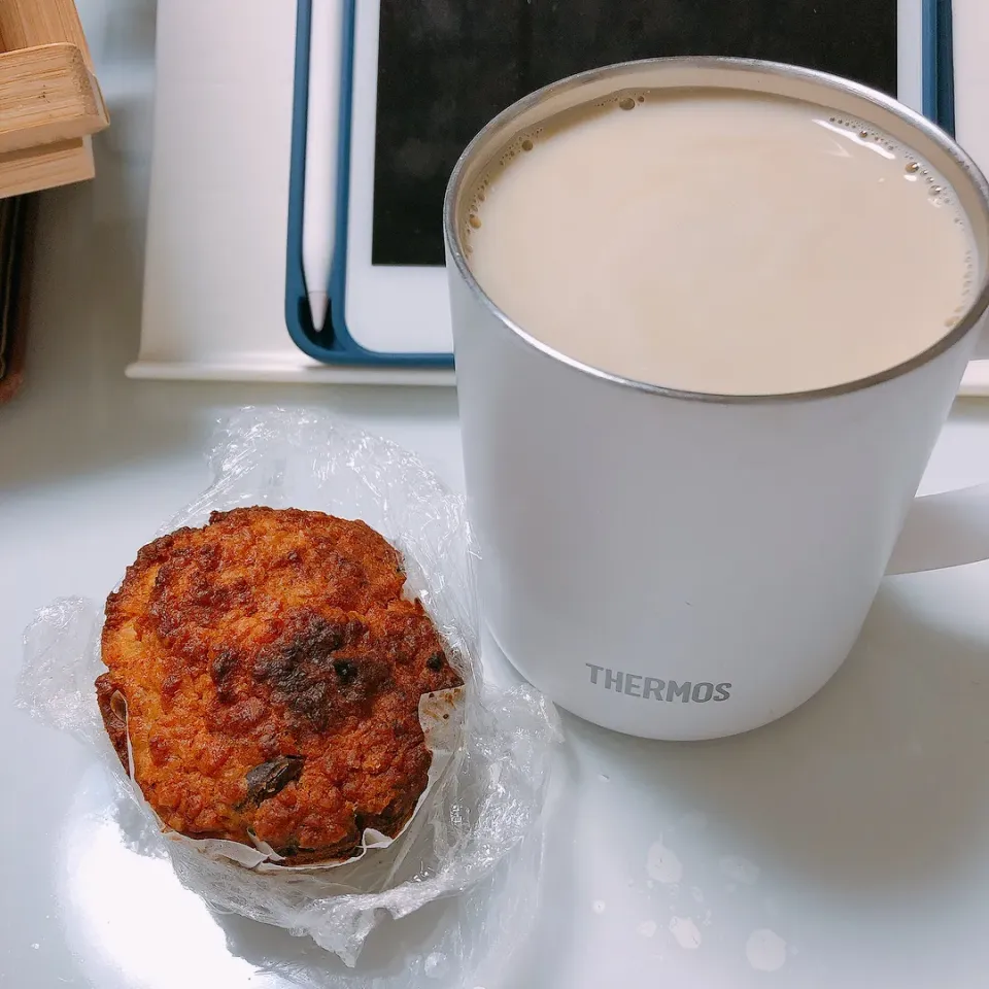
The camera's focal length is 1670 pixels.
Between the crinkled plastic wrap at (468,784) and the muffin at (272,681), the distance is 5.0 centimeters.
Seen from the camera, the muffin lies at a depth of 31.4 centimeters.
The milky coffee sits 29.4 centimeters from the camera.
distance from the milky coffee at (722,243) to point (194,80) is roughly 19.5 centimeters
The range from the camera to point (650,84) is 31.2 centimeters.
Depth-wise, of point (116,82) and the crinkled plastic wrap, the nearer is the crinkled plastic wrap.
